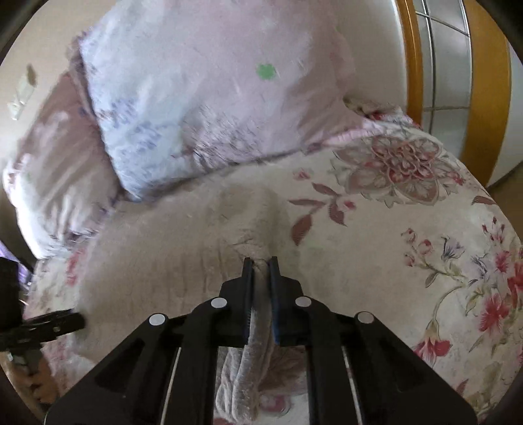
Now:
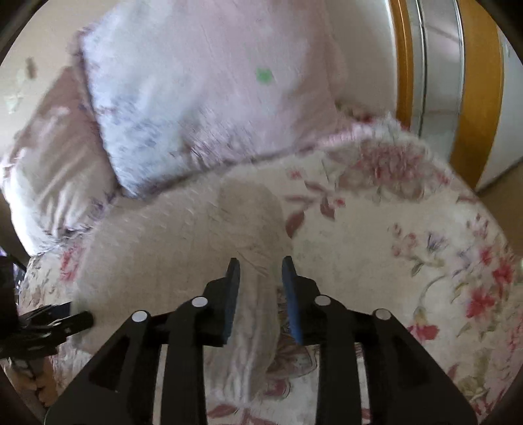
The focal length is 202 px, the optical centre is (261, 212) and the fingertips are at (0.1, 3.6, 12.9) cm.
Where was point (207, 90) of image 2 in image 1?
[207, 89]
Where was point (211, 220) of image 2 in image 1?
[211, 224]
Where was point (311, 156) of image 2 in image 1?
[319, 155]
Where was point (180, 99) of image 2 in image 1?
[179, 99]
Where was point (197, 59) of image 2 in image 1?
[195, 57]
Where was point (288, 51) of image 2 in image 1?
[291, 45]
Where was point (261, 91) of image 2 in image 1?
[264, 87]
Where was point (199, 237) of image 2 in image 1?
[199, 242]
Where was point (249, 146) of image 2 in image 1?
[254, 146]
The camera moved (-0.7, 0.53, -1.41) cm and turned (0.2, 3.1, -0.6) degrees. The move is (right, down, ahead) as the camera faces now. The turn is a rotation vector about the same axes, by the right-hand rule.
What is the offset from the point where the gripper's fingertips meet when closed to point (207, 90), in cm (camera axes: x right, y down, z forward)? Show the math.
In image 1: (207, 89)
Lens distortion: significant, but it mostly cancels in the depth
Corrected for the turn = (207, 89) rotated by (-0.2, -3.1, 0.6) degrees = (197, 87)
Parallax in x = 197 - 207 = -10 px
Pixels from centre = 197 - 261 = -64 px
Depth = (focal length * move right - pixels from centre * move ahead) / parallax = (202 * (-0.7) - (-64) * (-1.41)) / (-10) = (-141.4 - 90.24) / (-10) = -231.64 / (-10) = 23.2 cm
Right of the camera ~ -7.3 cm
Down from the camera ~ -16.7 cm
Offset = (right, down, depth) - fingertips = (-7.3, -16.7, 23.2) - (0.1, 3.6, 12.9) = (-7.4, -20.3, 10.3) cm
Between the fingers? no
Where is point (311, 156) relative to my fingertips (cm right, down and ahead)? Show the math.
In image 1: (319, 155)
Lens distortion: small
Corrected for the turn = (319, 155) rotated by (-0.2, -3.1, 0.6) degrees = (308, 157)
Parallax in x = 308 - 311 = -3 px, too small to triangulate
Depth by eye ~ 29.1 cm
Right of the camera ~ 7.6 cm
Down from the camera ~ -8.5 cm
Offset = (right, down, depth) - fingertips = (7.6, -8.5, 29.1) - (0.1, 3.6, 12.9) = (7.5, -12.1, 16.2) cm
Between the fingers? no
